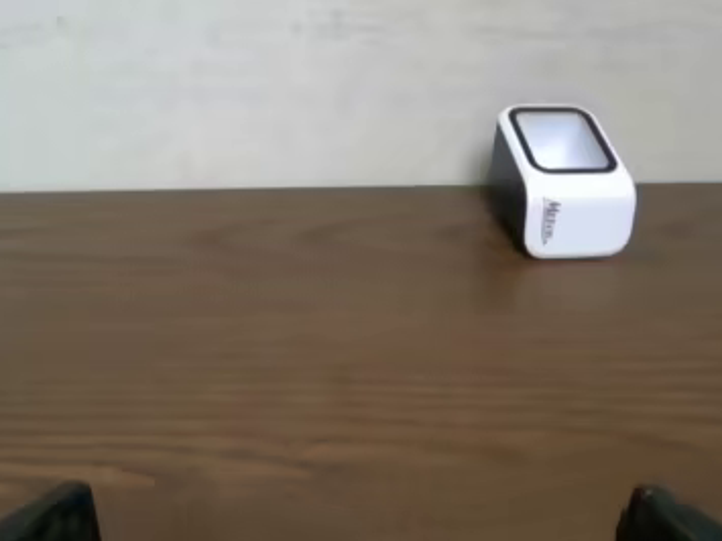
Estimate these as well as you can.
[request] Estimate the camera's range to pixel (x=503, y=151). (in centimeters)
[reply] Approximately 53.7 centimeters.
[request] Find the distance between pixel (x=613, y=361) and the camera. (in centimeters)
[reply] I'd say 40.1 centimeters.
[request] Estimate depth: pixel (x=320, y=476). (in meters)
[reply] I'd estimate 0.312 meters.
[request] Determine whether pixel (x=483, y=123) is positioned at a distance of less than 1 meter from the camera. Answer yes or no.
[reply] yes
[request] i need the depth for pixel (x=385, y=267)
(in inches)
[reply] That's 19.3 inches.
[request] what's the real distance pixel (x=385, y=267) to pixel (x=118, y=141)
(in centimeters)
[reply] Estimated: 26.8 centimeters.
